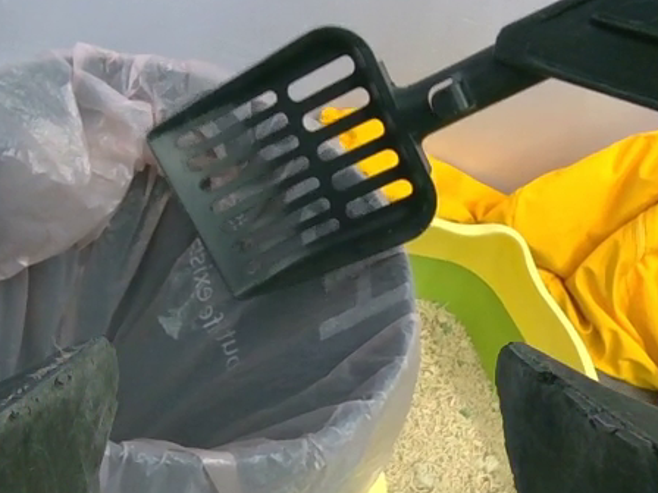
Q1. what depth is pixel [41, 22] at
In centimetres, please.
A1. approx. 64.8 cm

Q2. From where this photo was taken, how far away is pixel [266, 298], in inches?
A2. approx. 13.7 in

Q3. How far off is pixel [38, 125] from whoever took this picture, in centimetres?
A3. approx. 27.4 cm

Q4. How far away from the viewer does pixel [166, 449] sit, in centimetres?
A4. approx. 19.7 cm

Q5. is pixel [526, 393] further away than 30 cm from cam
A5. no

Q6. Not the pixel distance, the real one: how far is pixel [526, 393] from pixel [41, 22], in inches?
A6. approx. 26.4 in

